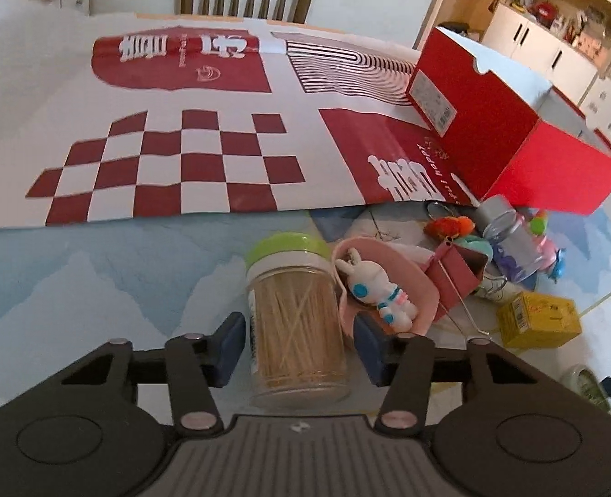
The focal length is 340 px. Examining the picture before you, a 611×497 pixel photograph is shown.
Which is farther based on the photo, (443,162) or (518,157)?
(443,162)

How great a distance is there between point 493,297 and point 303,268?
0.164 meters

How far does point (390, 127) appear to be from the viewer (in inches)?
13.38

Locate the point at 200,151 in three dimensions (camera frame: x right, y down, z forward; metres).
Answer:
(-0.082, -0.076, 0.253)

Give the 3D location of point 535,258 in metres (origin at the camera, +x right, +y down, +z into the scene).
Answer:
(0.192, 0.010, 0.240)

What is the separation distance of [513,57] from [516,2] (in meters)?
0.537

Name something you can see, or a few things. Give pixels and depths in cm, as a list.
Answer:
- toothpick jar (296,322): 13.3 cm
- pink tray (411,287): 20.5 cm

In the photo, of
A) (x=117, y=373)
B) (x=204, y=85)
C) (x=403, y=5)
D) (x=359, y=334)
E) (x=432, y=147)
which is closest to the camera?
(x=117, y=373)

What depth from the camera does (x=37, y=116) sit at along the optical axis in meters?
0.239

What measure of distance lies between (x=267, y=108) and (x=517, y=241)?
0.262m

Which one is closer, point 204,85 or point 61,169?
point 61,169

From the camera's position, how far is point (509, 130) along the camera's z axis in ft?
0.857

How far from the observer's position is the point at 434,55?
0.350 m

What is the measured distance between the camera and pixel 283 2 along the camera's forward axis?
0.980 m

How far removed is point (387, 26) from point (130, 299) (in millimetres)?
1432

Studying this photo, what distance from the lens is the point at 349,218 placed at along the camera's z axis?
25.2 centimetres

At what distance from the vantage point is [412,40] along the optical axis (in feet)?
4.068

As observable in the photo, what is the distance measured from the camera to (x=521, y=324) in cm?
20.0
